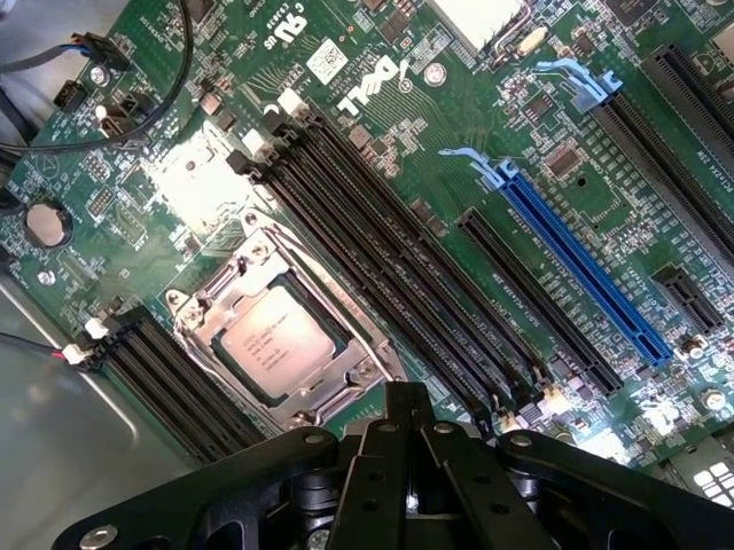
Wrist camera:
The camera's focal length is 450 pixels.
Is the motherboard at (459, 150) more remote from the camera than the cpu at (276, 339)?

no

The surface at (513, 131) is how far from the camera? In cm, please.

16.6 cm

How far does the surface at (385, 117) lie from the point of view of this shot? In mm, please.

173 mm

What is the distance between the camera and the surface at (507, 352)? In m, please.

0.184 m

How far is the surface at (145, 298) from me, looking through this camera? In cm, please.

21.5 cm

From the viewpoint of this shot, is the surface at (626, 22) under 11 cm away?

no

